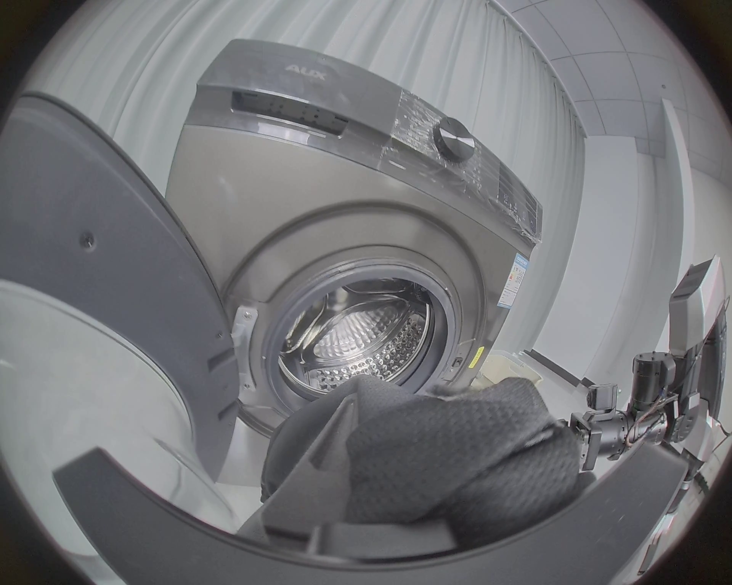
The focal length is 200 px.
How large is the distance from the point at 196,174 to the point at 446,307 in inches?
14.63

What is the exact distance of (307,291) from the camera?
0.747 ft

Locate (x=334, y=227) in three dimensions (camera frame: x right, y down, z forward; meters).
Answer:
(-0.034, -0.072, 0.215)

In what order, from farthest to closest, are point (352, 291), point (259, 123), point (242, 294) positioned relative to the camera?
1. point (352, 291)
2. point (242, 294)
3. point (259, 123)

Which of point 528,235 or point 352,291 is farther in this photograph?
point 352,291

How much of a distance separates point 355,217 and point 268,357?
0.682 ft

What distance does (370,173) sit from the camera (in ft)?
0.645

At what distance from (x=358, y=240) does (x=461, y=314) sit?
23.3 centimetres

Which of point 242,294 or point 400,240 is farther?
point 400,240

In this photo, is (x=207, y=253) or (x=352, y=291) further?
(x=352, y=291)

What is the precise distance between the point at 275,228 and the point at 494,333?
1.497ft

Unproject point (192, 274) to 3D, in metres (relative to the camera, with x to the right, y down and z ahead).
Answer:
(-0.124, -0.012, 0.115)

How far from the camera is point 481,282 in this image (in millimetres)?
316

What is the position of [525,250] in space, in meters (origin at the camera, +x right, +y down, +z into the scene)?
(0.325, -0.084, 0.333)

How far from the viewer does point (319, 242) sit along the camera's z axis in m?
0.217

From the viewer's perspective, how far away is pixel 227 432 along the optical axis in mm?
181

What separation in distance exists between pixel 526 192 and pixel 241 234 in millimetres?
471

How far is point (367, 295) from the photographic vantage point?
0.590m

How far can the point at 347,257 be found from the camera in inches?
9.23

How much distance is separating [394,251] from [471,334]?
9.72 inches

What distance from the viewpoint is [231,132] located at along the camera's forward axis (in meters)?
0.139

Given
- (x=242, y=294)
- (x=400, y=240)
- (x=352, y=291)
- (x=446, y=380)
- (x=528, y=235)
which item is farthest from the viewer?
(x=352, y=291)

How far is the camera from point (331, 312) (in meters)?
0.569
